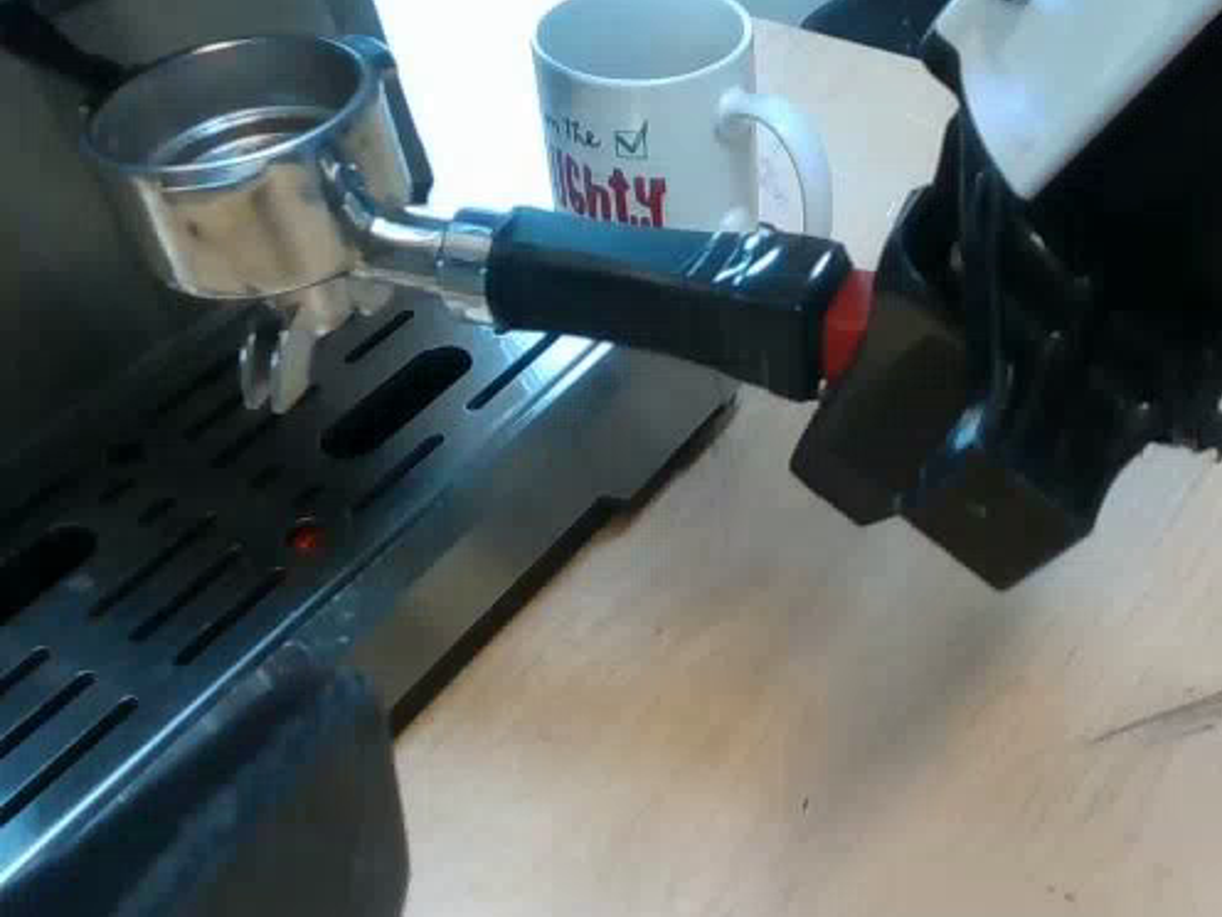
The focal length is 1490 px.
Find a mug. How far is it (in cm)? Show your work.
Location: (644, 107)
Opposite edges: (540, 108), (799, 108)
Span in pixels = 799 - 540 = 259 px
Real span ~ 9.6 cm
Distance = focal length * real span / span in pixels = 1490 * 9.6 / 259 = 55.2 cm
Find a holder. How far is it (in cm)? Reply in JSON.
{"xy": [530, 272], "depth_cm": 32.1}
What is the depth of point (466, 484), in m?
0.418
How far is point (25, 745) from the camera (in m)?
0.351
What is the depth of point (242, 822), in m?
0.091
